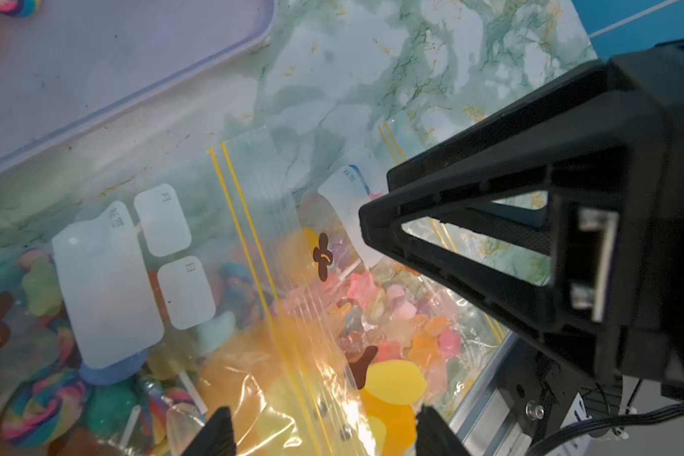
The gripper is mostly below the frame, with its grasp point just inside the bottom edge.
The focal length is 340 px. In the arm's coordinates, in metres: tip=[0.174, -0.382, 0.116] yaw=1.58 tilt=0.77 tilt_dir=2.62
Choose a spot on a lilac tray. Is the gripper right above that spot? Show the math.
Lilac tray: at (140, 18)
Spot straight below the gripper: (252, 376)
Gap right in the picture ≈ -0.060 m
Gap up in the picture ≈ 0.176 m
Picture right, in the arm's axes = (cos(yaw), sin(yaw)) = (cos(1.58), sin(1.58)) = (-0.009, 1.000)
Picture up, in the arm's axes = (-sin(yaw), cos(yaw)) = (-1.000, -0.009)
Move = gap right · picture right + gap up · picture up = -0.060 · (-0.009, 1.000) + 0.176 · (-1.000, -0.009) = (-0.175, -0.062) m
Target = tip + move = (0.174, -0.382) + (-0.175, -0.062) = (-0.001, -0.444) m
Distance to move = √((-0.175)² + (-0.062)²) = 0.186 m
Lined up (within 0.02 m)? 0.186 ≥ 0.02, so no
